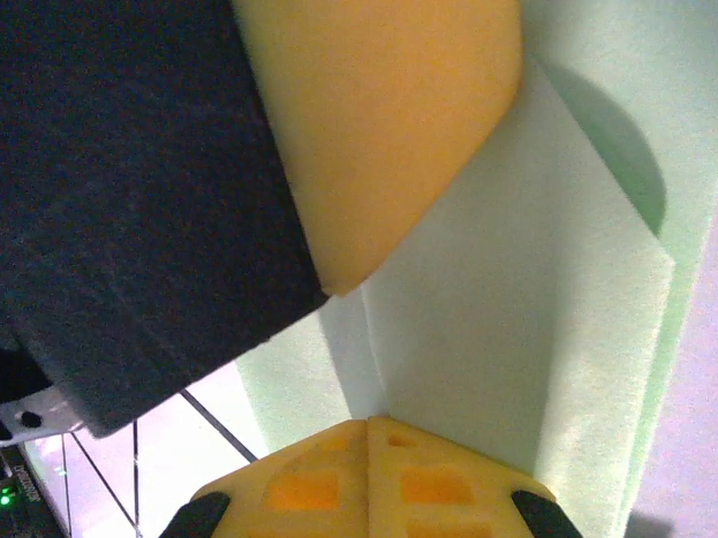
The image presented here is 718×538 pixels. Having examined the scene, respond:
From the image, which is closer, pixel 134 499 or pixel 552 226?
pixel 552 226

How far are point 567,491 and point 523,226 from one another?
0.041 metres

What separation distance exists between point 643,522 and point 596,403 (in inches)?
0.68

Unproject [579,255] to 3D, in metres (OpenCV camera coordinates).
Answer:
(0.031, -0.002, 0.063)

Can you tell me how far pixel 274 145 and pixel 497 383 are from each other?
0.055 meters

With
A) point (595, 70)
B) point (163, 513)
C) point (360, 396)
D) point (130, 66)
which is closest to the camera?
point (130, 66)

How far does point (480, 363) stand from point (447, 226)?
23 mm

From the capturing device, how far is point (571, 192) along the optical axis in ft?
0.205

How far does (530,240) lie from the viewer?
0.067m

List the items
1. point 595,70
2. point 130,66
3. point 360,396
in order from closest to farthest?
1. point 130,66
2. point 595,70
3. point 360,396

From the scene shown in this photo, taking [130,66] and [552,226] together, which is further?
[552,226]

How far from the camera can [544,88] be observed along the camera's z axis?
2.39 inches

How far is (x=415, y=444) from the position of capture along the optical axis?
0.253 ft

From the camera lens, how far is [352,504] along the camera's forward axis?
2.38 inches

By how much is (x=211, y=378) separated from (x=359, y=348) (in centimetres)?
6.5

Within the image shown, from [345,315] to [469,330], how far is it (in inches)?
1.07

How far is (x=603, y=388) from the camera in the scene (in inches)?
2.48

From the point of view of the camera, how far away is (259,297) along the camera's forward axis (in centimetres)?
4.4

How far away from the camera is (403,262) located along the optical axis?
0.081 meters

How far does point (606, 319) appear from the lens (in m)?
0.061

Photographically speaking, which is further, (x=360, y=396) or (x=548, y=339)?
(x=360, y=396)

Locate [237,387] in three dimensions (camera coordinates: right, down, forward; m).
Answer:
(-0.034, 0.033, 0.127)

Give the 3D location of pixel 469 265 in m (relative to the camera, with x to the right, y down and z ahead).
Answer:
(0.018, -0.001, 0.074)
